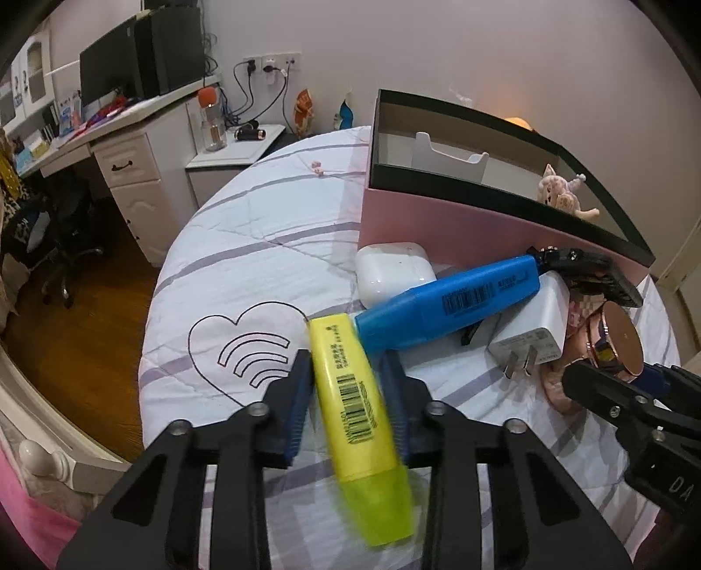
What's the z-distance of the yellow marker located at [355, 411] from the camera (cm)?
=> 9.4 centimeters.
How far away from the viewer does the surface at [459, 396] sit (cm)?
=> Its depth is about 11.2 centimeters.
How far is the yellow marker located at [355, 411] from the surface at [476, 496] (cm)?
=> Close to 5.7 centimeters.
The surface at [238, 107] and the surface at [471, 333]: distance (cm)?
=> The distance is about 128.8 centimeters.
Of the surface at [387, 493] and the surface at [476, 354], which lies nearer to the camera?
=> The closer one is the surface at [387, 493].
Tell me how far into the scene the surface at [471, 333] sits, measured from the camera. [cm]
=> Looks like 12.9 centimeters.
